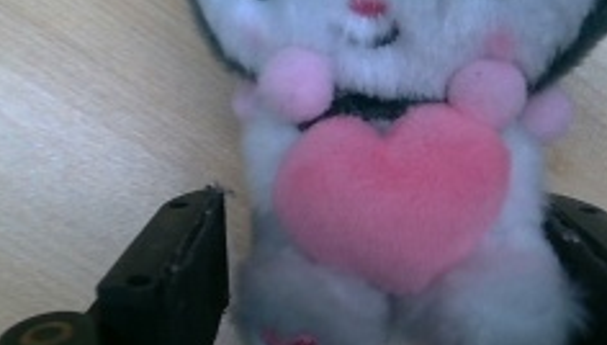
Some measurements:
distance from camera to the surface at (237, 155) ... 12 centimetres
Euclidean the surface at (168, 150)–the plush toy at pixel (389, 160) ... 6 centimetres
sensor-to-plush toy at pixel (389, 160) distance ... 7 centimetres
the surface at (39, 160) range from camera ... 12 centimetres
